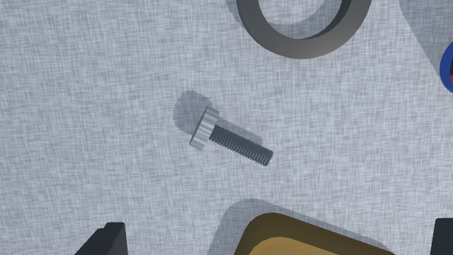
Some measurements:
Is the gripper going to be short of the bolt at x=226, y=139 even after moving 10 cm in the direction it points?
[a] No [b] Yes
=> b
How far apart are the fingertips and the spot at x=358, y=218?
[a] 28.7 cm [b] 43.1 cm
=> a
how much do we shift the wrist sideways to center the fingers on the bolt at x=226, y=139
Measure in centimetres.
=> left 1.5 cm
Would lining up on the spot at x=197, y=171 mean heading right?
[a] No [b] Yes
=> a
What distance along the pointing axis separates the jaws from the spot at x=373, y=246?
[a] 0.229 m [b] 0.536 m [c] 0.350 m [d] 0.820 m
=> a
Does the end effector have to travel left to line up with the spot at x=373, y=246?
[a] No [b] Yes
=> a
